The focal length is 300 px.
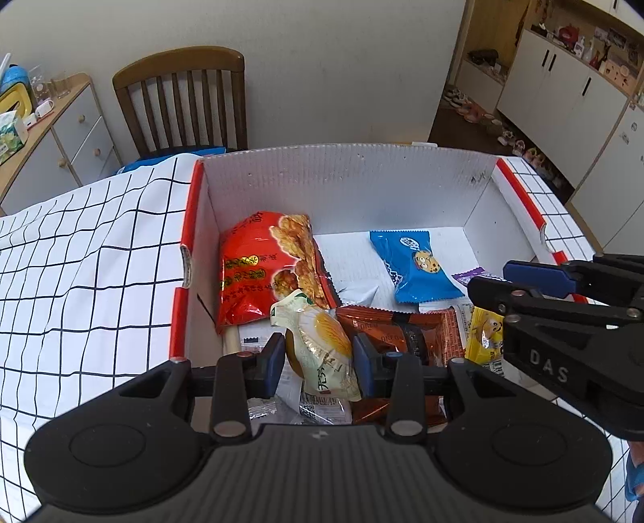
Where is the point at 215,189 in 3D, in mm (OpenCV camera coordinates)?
(-87, -67, 239)

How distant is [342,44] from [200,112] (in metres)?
0.527

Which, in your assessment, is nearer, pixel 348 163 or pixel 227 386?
pixel 227 386

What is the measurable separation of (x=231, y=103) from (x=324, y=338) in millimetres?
912

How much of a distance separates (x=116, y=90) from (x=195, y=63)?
288mm

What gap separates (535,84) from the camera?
1.458m

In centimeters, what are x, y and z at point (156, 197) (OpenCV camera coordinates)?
(-19.7, -8.6, 32.3)

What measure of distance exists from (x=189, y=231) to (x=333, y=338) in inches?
4.36

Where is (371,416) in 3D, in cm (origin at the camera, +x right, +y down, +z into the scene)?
(3.6, 9.9, 18.2)

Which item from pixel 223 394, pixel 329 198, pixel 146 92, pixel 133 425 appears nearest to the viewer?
pixel 133 425

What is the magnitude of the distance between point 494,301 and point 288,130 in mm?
1080

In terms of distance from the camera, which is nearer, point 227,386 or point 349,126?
point 227,386

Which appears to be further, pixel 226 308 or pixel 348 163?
pixel 348 163

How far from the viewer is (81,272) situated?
26.2 centimetres

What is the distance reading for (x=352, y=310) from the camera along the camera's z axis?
0.218m

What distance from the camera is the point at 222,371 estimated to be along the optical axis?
3.48 inches

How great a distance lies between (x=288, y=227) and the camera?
0.813 feet

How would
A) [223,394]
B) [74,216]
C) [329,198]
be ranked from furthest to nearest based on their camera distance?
[74,216], [329,198], [223,394]

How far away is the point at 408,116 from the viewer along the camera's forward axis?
1095 millimetres

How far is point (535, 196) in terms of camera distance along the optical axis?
39.2 centimetres

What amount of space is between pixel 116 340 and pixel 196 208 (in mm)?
160

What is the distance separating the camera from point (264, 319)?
25.6 cm

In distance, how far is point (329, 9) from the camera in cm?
67.6
